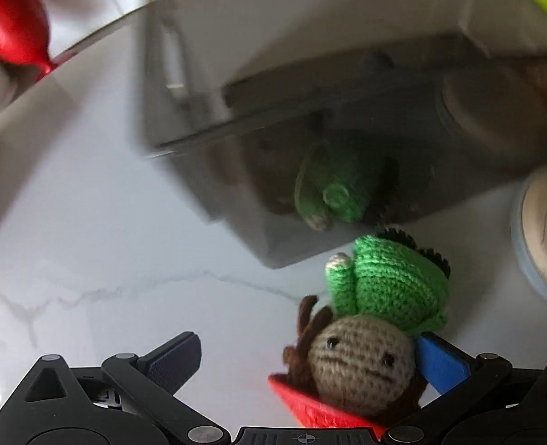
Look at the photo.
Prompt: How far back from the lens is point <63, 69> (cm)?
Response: Around 32.0 cm

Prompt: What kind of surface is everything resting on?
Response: Everything is on a smooth white surface with faint grey veins, like marble.

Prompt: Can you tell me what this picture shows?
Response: A black gripper with blue-padded fingertips is reaching around a small knitted doll in green and red, which lies in front of a shiny dark box that shows a blurry reflection.

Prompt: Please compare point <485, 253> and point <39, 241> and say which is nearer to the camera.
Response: Point <485, 253>

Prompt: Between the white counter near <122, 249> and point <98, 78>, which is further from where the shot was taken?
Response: Point <98, 78>

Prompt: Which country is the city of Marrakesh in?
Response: Marrakesh is in Morocco.

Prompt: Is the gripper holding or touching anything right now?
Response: It seems to be closing around a small knitted doll, with one of its fingertips right up against it.

